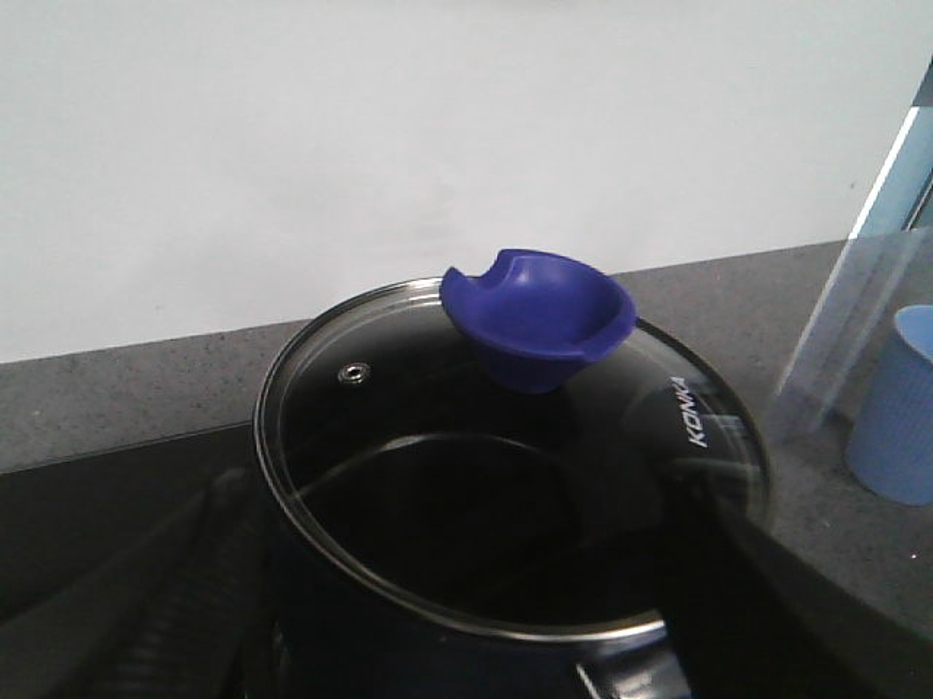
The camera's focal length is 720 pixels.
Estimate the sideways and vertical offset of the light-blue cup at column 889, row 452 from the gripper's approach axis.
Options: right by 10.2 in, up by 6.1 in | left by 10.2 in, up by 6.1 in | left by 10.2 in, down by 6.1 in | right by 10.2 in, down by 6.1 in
right by 10.2 in, down by 6.1 in
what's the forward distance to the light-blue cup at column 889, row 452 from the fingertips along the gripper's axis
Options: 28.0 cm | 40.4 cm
28.0 cm
